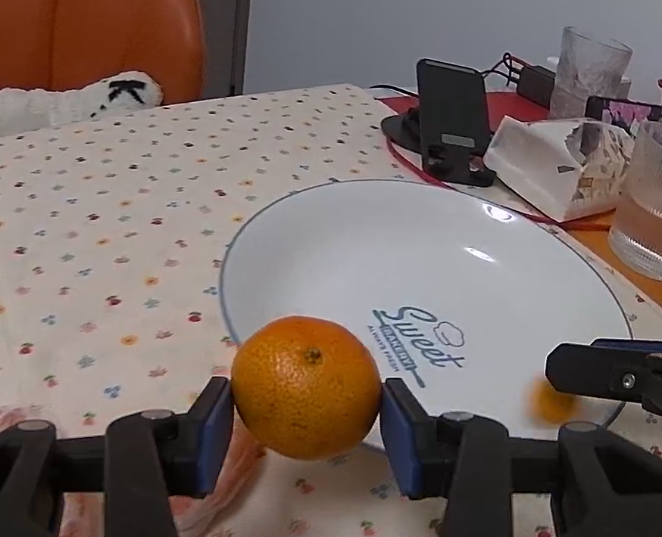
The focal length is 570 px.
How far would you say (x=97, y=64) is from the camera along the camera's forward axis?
0.680 m

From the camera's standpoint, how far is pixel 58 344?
24.9 centimetres

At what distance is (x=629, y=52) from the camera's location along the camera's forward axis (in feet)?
1.554

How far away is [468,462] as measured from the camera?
8.7 centimetres

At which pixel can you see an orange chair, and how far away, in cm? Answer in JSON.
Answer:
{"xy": [51, 17], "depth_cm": 66.0}

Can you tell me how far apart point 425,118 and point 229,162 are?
0.535 ft

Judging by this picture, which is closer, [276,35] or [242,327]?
[242,327]

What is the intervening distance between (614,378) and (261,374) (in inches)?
4.53

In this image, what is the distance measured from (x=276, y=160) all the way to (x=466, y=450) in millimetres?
356

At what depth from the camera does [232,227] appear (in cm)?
34.9

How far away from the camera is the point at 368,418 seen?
143 mm

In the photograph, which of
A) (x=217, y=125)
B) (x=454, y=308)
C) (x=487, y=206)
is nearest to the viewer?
(x=454, y=308)

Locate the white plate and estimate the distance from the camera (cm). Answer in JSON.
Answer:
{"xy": [354, 237], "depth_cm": 32.3}

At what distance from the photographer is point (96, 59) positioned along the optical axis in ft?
2.222

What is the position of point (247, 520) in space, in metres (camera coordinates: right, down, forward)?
(-0.031, 0.095, 0.195)

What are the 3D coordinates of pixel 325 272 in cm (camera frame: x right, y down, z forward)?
(-0.3, 0.2, 30.5)

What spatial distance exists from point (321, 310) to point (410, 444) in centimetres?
18.0

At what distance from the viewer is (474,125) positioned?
454 mm

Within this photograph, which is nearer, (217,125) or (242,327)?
(242,327)
